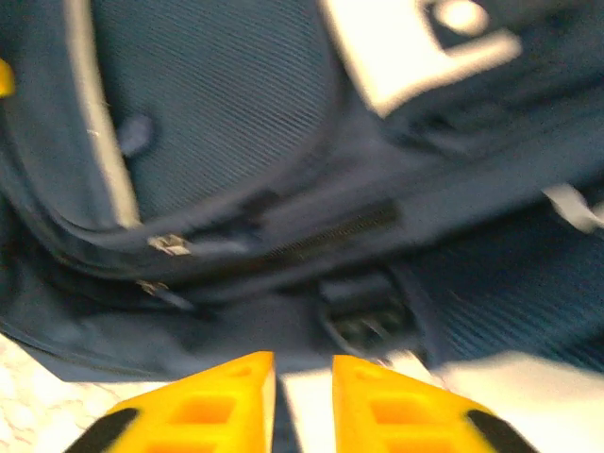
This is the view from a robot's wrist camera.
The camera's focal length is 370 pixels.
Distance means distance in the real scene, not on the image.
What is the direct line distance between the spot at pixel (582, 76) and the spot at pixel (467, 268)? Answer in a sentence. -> Going straight from the spot at pixel (582, 76) to the spot at pixel (467, 268) covers 7.5 cm.
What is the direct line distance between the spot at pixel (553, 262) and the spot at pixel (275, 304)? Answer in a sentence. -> Going straight from the spot at pixel (553, 262) to the spot at pixel (275, 304) covers 10.7 cm.
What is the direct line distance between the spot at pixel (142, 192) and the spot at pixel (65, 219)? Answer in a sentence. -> Going straight from the spot at pixel (142, 192) to the spot at pixel (65, 219) covers 4.3 cm.
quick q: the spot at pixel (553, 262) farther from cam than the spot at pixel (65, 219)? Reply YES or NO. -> NO.
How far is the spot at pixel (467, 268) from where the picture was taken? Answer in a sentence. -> Looking through the camera, the spot at pixel (467, 268) is about 14.3 cm away.
